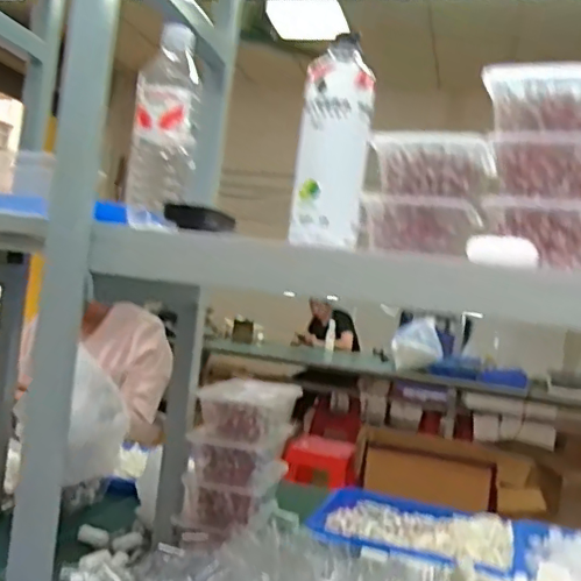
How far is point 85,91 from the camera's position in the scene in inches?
25.62

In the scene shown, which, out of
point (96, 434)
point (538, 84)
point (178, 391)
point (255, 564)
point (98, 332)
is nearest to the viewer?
point (538, 84)

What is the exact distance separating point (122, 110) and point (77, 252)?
0.167m

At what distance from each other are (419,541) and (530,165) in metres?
0.655

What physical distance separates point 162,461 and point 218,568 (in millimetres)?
237

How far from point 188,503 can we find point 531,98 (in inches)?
26.91

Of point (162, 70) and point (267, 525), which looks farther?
point (267, 525)

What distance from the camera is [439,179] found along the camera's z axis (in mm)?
699

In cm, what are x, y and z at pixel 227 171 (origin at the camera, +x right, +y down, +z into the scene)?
(-24.3, -45.9, 253.7)

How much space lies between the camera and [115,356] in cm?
164.4

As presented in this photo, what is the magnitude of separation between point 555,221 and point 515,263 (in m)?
0.075

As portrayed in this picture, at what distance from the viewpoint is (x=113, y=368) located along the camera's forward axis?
162.1cm

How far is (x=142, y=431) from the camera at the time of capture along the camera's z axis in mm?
1473

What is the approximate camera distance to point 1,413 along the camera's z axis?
102.4 cm

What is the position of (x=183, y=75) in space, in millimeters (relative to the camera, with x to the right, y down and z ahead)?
(-124, -250, 762)

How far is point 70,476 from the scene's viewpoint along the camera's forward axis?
3.377 feet

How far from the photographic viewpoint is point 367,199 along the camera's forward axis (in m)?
0.716

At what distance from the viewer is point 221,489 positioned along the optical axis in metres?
0.931

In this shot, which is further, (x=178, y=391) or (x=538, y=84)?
(x=178, y=391)

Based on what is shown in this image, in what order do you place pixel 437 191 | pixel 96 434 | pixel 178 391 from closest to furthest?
pixel 437 191 → pixel 178 391 → pixel 96 434

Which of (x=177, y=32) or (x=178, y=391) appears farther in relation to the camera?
(x=178, y=391)

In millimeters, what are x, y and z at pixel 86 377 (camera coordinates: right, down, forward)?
(-339, 145, 1096)
